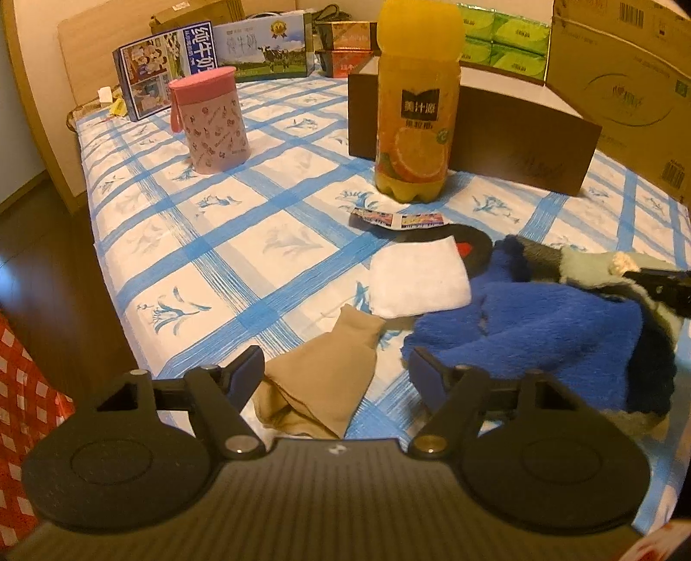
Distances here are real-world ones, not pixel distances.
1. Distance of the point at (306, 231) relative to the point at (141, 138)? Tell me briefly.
Close to 527mm.
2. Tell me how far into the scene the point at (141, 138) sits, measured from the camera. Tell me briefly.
Its depth is about 556mm.
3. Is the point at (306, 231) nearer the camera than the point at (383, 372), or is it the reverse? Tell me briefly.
That would be the point at (383, 372).
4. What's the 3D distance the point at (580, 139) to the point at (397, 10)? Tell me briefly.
About 280mm apart.
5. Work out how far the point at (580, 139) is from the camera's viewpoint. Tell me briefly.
The camera is 300mm from the point at (580, 139).
